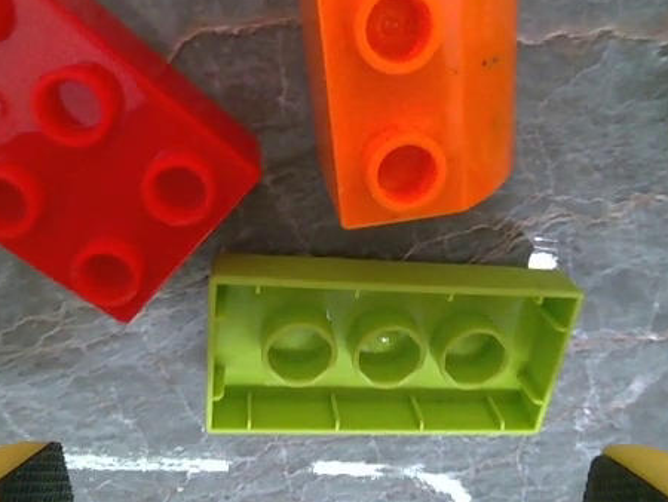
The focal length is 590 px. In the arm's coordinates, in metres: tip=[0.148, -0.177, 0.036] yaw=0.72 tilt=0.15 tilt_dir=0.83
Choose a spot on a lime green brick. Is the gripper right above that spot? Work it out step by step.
Lime green brick: at (328, 346)
Spot straight below the gripper: (315, 413)
Error right in the image ≈ 0.003 m
Error up in the image ≈ 0.012 m
Image right, in the arm's axes = (cos(yaw), sin(yaw)) = (cos(0.72), sin(0.72)) = (0.752, 0.659)
Image up, in the arm's axes = (-sin(yaw), cos(yaw)) = (-0.659, 0.752)
Move = error right * image right + error up * image up = 0.003 * (0.752, 0.659) + 0.012 * (-0.659, 0.752) = (-0.006, 0.011) m
Goal = tip + move = (0.148, -0.177) + (-0.006, 0.011) = (0.142, -0.166) m
Length of the move = sqrt((-0.006)^2 + 0.011^2) = 0.013 m
Lined up (within 0.02 m)? 0.013 < 0.02, so yes
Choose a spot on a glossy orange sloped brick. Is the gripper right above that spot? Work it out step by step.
Glossy orange sloped brick: at (407, 24)
Spot straight below the gripper: (315, 413)
Error right in the image ≈ 0.010 m
Error up in the image ≈ 0.067 m
Image right, in the arm's axes = (cos(yaw), sin(yaw)) = (cos(0.72), sin(0.72)) = (0.752, 0.659)
Image up, in the arm's axes = (-sin(yaw), cos(yaw)) = (-0.659, 0.752)
Move = error right * image right + error up * image up = 0.010 * (0.752, 0.659) + 0.067 * (-0.659, 0.752) = (-0.037, 0.057) m
Goal = tip + move = (0.148, -0.177) + (-0.037, 0.057) = (0.111, -0.120) m
Length of the move = sqrt((-0.037)^2 + 0.057^2) = 0.068 m
Lined up (within 0.02 m)? 0.068 >= 0.02, so no
